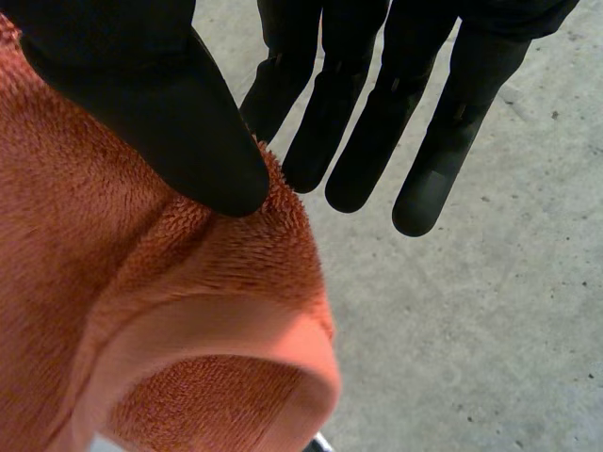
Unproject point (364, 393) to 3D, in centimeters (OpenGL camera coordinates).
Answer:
(11.0, -28.4, -61.5)

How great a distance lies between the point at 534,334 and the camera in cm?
53.7

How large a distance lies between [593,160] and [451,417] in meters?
0.431

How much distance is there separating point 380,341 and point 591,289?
307 millimetres

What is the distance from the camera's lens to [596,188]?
0.505 metres

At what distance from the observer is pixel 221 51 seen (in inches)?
25.11

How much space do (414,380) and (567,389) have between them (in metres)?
0.212

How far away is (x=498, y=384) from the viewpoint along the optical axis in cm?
55.5

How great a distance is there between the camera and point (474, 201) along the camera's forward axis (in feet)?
1.803

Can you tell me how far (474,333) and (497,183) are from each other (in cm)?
22.9

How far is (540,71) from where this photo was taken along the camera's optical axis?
0.517 m

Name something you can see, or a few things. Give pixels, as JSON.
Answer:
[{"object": "towel", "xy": [122, 311]}]

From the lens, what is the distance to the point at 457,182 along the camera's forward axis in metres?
0.554

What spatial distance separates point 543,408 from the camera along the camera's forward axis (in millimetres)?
540

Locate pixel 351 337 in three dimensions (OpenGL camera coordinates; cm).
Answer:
(8.9, -19.1, -61.6)
